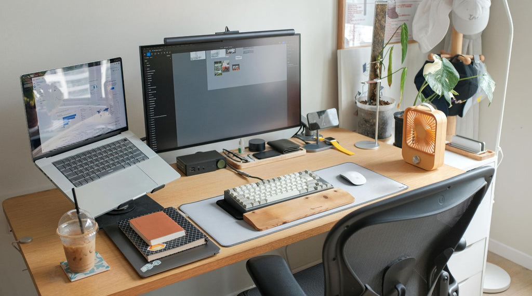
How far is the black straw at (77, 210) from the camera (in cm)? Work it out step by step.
Endpoints: (72, 188), (83, 233)
Physical size ≈ 11.0 cm
Size in the image = sqrt((83 - 72)^2 + (233 - 188)^2) = 46 px
Focal length ≈ 470 px
Distance = focal length * physical size / size in the image = 470 * 11.0 / 46 = 112.4 cm
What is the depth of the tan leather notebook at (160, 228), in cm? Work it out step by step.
Endpoints: (129, 220), (185, 234)
Physical size ≈ 14.8 cm
Size in the image = sqrt((185 - 129)^2 + (234 - 220)^2) = 58 px
Distance = focal length * physical size / size in the image = 470 * 14.8 / 58 = 119.9 cm
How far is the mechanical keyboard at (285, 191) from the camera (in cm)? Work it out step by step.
Endpoints: (228, 203), (323, 178)
Physical size ≈ 30.2 cm
Size in the image = sqrt((323 - 228)^2 + (203 - 178)^2) = 98 px
Distance = focal length * physical size / size in the image = 470 * 30.2 / 98 = 144.8 cm
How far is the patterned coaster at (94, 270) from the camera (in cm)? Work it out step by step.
Endpoints: (64, 272), (105, 261)
Physical size ≈ 10.0 cm
Size in the image = sqrt((105 - 64)^2 + (272 - 261)^2) = 42 px
Distance = focal length * physical size / size in the image = 470 * 10.0 / 42 = 111.9 cm
